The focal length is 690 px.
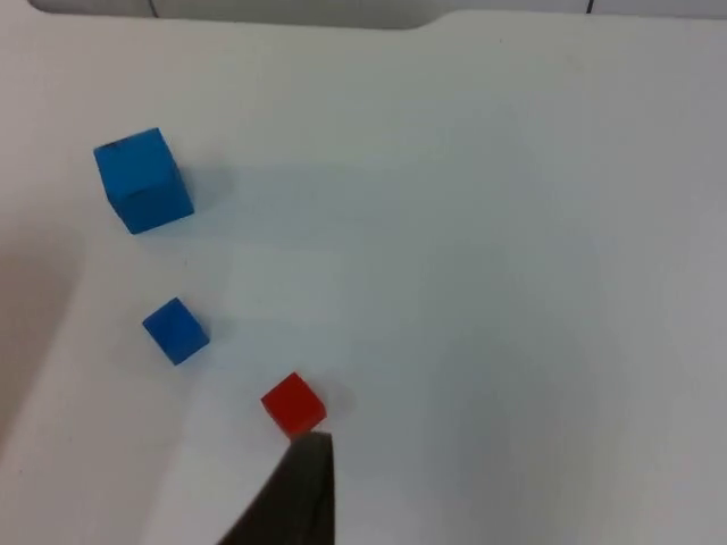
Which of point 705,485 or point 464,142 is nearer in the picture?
point 705,485

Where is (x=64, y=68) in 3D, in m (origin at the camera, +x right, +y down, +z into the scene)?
(-0.261, -0.196, 0.611)

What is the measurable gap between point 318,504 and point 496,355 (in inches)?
15.56

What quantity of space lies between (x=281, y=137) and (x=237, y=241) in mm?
100

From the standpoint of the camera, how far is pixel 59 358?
0.491 m

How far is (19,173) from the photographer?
0.564 meters

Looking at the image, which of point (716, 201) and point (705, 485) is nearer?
point (705, 485)

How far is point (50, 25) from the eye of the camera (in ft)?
2.085

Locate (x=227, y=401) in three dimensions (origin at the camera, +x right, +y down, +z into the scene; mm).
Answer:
(-91, 74, 469)

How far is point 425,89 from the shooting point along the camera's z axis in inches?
22.74

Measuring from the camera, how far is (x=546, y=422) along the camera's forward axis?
44.9 cm

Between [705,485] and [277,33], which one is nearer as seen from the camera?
[705,485]

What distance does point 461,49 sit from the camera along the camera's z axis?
59.4cm

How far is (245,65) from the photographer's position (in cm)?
60.1

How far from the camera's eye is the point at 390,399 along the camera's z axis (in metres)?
0.462

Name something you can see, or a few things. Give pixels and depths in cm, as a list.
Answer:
- red cube (293,402): 43.7 cm

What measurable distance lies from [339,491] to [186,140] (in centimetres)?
31.0

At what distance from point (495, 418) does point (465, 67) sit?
0.302 metres
